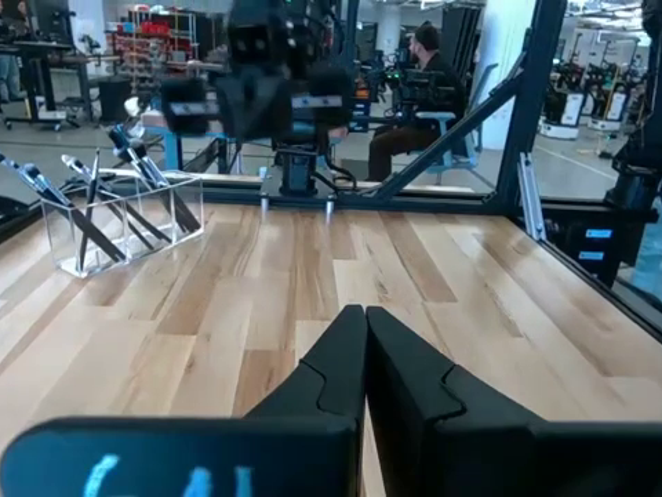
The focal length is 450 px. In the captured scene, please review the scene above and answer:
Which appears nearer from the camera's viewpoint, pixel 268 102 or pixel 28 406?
pixel 28 406

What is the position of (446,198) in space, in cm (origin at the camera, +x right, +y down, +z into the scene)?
(20.5, -9.0, 79.6)

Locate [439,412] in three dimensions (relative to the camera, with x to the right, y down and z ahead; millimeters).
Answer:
(15, 22, 60)

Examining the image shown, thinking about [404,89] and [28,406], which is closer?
[28,406]

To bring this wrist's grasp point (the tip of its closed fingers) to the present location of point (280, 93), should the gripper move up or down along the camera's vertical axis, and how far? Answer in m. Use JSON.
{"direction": "up", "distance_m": 0.171}

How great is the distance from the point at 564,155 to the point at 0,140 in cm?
611.4

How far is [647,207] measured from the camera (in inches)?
31.42

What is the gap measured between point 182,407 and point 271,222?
0.39 m

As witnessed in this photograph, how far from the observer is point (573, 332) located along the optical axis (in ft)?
1.46

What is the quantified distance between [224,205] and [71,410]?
1.551 feet

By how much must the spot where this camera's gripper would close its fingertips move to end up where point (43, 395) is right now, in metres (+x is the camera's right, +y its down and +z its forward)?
(-0.218, 0.087, 0.210)

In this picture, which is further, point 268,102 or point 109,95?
point 109,95

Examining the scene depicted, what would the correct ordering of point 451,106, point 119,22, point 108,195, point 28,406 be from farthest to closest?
point 119,22 → point 451,106 → point 108,195 → point 28,406

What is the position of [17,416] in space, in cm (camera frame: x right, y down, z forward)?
(-21.4, 11.5, 30.1)

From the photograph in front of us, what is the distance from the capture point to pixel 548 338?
43.3 centimetres

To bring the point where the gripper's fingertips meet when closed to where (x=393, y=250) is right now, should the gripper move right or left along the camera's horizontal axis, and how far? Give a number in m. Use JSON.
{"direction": "right", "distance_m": 0.076}

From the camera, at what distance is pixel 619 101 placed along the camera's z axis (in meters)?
4.73

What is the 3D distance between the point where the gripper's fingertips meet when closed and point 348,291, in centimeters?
38.8

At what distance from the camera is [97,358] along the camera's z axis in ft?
1.19

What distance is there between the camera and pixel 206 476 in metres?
0.04

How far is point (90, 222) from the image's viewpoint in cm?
49.0

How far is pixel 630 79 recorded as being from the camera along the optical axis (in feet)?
15.01

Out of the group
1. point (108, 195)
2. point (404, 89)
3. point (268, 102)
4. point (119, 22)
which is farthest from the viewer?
point (119, 22)

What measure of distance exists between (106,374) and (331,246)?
334mm

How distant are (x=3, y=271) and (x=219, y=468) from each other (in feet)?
1.87

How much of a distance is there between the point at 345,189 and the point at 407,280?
293 millimetres

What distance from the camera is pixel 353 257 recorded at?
1.906ft
